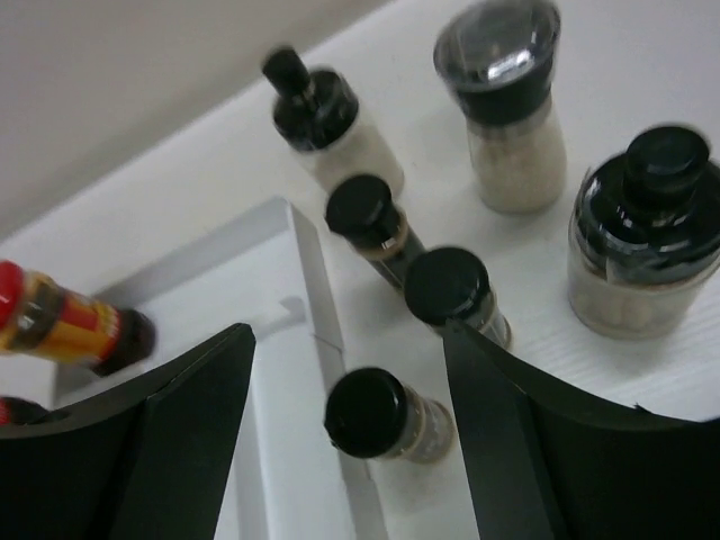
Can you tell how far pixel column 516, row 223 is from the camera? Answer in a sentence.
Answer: Pixel column 516, row 223 lies at roughly 31.9 cm from the camera.
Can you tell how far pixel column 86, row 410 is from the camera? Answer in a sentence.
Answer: Pixel column 86, row 410 lies at roughly 7.8 cm from the camera.
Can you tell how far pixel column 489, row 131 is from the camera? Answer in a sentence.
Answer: Pixel column 489, row 131 lies at roughly 25.3 cm from the camera.
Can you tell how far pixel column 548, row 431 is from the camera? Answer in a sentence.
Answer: Pixel column 548, row 431 lies at roughly 6.7 cm from the camera.
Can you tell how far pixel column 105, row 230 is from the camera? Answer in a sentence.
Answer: Pixel column 105, row 230 lies at roughly 53.4 cm from the camera.
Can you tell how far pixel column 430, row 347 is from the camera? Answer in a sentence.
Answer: Pixel column 430, row 347 lies at roughly 30.8 cm from the camera.
